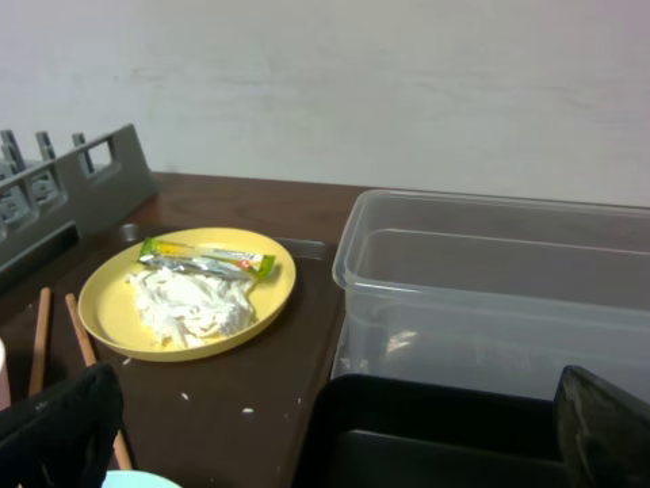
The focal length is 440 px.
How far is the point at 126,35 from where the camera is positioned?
59.5cm

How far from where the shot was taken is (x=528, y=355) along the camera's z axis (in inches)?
10.26

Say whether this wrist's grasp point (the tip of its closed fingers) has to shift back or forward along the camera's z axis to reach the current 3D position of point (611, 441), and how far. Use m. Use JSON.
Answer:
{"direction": "back", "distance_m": 0.019}

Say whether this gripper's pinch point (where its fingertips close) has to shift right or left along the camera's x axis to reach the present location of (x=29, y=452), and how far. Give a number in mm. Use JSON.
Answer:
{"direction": "left", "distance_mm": 48}

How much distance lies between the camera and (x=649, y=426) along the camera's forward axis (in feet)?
0.220

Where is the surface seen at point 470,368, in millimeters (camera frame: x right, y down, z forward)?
(93, 79, 277)

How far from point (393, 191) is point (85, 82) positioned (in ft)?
1.755

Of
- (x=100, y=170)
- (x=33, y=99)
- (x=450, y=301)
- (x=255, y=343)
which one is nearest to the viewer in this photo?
(x=450, y=301)

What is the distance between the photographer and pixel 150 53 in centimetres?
59.8

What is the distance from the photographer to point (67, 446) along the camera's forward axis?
0.260ft

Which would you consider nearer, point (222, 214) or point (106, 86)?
point (222, 214)

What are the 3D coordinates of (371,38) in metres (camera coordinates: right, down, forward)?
(0.057, -0.248, 0.528)

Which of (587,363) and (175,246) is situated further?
(175,246)

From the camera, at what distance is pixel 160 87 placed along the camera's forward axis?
61.9 centimetres

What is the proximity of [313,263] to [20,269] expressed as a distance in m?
0.276

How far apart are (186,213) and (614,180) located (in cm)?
54.2

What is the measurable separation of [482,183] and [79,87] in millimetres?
595

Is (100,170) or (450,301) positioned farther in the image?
(100,170)

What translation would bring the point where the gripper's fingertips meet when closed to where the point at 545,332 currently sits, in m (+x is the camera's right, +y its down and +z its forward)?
(0.123, 0.016, 0.150)

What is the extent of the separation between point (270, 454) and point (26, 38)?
682 mm

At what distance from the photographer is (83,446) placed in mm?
84

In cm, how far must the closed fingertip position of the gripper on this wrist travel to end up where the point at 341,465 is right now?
19.1

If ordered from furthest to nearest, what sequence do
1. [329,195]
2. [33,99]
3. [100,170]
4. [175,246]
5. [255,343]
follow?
[33,99] > [329,195] > [100,170] > [175,246] > [255,343]

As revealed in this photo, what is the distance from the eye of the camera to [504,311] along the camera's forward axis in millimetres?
238

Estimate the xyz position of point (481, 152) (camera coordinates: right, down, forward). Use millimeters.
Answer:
(203, -118, 563)

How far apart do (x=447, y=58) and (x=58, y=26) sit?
0.530 m

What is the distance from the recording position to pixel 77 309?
14.63 inches
